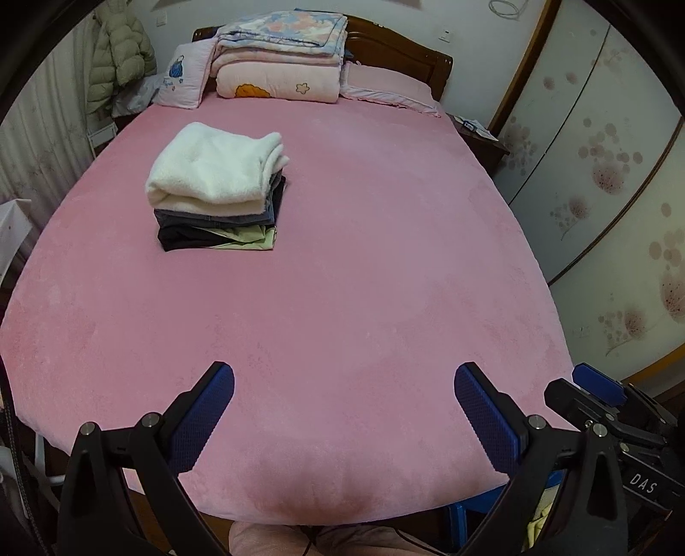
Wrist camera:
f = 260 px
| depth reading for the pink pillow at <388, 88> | 120 cm |
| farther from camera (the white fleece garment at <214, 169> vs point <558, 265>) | point <558, 265> |
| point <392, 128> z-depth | 104 cm |
